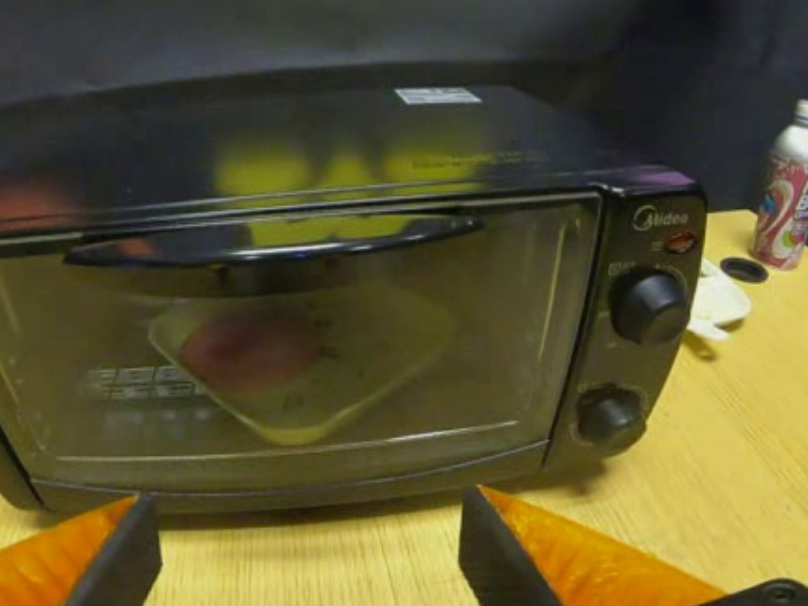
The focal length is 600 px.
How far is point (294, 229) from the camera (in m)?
0.191
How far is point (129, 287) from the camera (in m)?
0.200
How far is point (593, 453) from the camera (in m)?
0.264
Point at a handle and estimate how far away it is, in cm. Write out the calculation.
Pixel: (288, 238)
Opposite edges: (66, 254), (482, 227)
Size in the image = √((482 − 66)² + (254 − 227)²) = 417 px
Actual size ≈ 14.2 cm
Depth = focal length × actual size / size in the image = 600 × 14.2 / 417 = 20.4 cm
